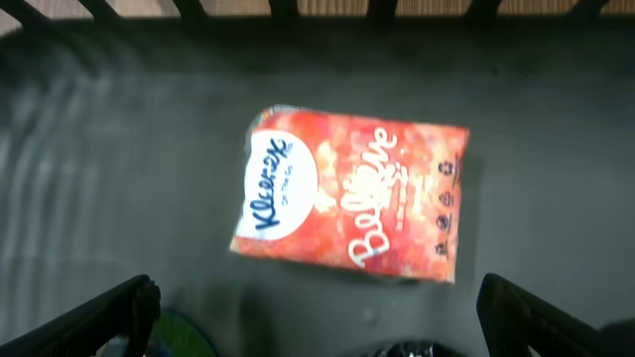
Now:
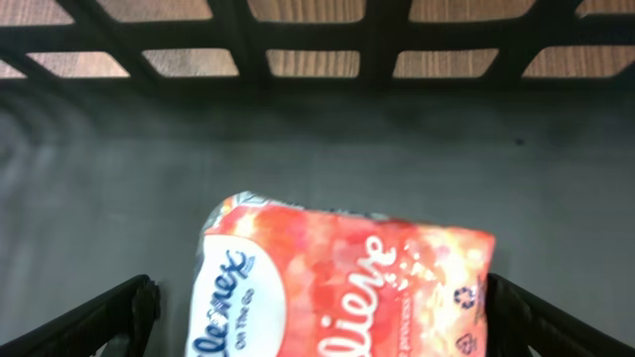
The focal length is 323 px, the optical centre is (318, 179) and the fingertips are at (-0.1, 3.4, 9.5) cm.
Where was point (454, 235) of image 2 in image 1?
[439, 128]
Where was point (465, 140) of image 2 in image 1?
[452, 69]
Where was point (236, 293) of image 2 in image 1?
[280, 168]
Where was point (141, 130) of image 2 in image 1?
[185, 66]
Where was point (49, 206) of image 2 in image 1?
[110, 130]
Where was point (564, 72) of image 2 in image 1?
[530, 8]
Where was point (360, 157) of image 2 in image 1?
[367, 84]
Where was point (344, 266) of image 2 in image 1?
[359, 148]
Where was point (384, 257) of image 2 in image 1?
[388, 142]
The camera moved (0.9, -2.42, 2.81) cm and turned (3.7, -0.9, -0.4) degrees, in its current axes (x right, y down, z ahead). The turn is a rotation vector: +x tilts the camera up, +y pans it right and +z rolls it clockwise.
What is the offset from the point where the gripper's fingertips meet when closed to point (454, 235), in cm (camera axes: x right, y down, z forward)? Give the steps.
In image 1: (439, 128)
Lens distortion: small
With the camera's turn undone = (439, 128) rotated by (-3.7, 0.9, 0.4) degrees = (444, 150)
Parallax in y = 150 - 235 = -85 px
Pixels from centre = 150 - 179 = -29 px
Depth = (focal length × move down - pixels from centre × move ahead) / parallax = (323 × (-2.42) - (-29) × 2.81) / (-85) = (-781.66 - (-81.49)) / (-85) = -700.17 / (-85) = 8.2 cm
Right of the camera = (x - centre x) × depth / focal length = (454 - 318) × 8.2 / 323 = 3.5 cm
Down from the camera = (y - centre y) × depth / focal length = (235 - 179) × 8.2 / 323 = 1.4 cm
Offset = (right, down, depth) - fingertips = (3.5, 1.4, 8.2) - (-0.1, 3.4, 9.5) = (3.6, -2.0, -1.3) cm
Would the fingertips close on that exact spot? no
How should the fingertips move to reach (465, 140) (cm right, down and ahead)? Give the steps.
In image 1: (452, 69)
Lens distortion: small
With the camera's turn undone = (452, 69) rotated by (-3.7, 0.9, 0.4) degrees = (456, 92)
Parallax in y = 92 - 140 = -48 px
Pixels from centre = 92 - 179 = -87 px
Depth = (focal length × move down - pixels from centre × move ahead) / parallax = (323 × (-2.42) - (-87) × 2.81) / (-48) = (-781.66 - (-244.47)) / (-48) = -537.19 / (-48) = 11.2 cm
Right of the camera = (x - centre x) × depth / focal length = (465 - 318) × 11.2 / 323 = 5.1 cm
Down from the camera = (y - centre y) × depth / focal length = (140 - 179) × 11.2 / 323 = -1.4 cm
Offset = (right, down, depth) - fingertips = (5.1, -1.4, 11.2) - (-0.1, 3.4, 9.5) = (5.2, -4.8, 1.7) cm
Would the fingertips close on that exact spot? no
